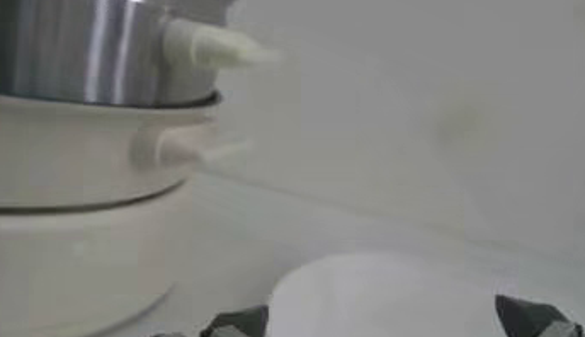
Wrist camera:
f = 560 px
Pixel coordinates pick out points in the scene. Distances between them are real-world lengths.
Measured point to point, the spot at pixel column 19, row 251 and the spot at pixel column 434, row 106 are 21 inches apart.
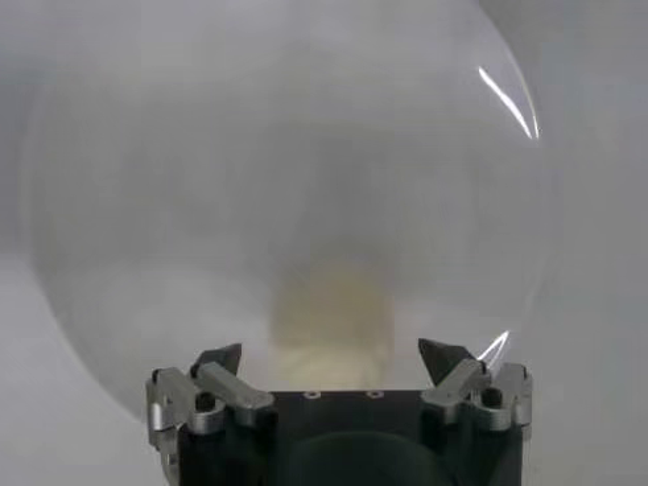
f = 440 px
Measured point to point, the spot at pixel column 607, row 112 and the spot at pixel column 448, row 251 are 7 inches apart.
